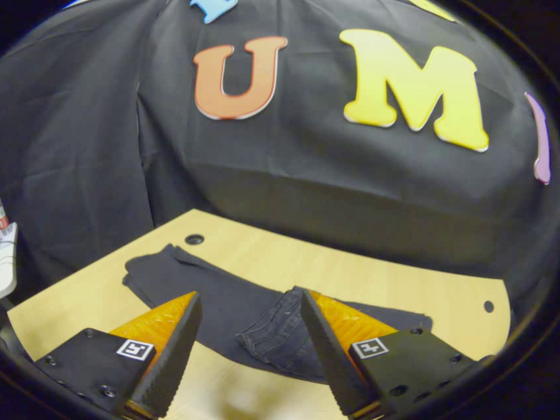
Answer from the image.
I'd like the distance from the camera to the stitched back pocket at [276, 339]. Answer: 24.8 centimeters.
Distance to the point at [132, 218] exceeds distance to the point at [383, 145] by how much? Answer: 33.9 centimeters.
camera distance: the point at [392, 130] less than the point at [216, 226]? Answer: Yes.
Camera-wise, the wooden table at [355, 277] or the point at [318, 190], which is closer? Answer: The wooden table at [355, 277].
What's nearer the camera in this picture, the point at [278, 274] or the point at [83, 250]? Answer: The point at [278, 274].
